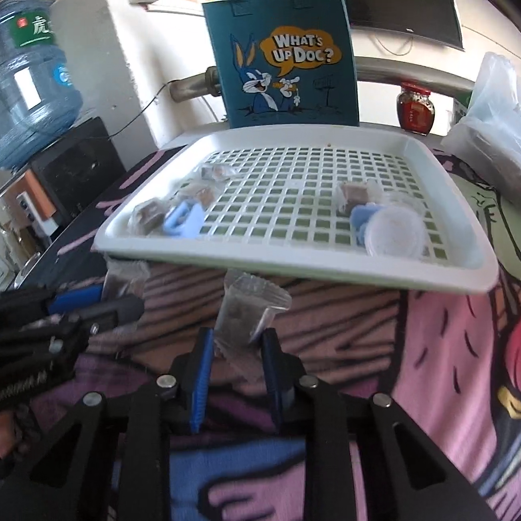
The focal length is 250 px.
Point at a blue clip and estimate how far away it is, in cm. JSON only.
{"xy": [185, 221], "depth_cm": 18.1}
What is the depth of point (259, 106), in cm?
39.4
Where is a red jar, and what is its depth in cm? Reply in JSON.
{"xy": [415, 109], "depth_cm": 29.2}
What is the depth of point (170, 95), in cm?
48.3
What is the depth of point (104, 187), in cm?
46.2
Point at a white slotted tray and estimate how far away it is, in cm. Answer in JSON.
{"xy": [275, 219], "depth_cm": 19.2}
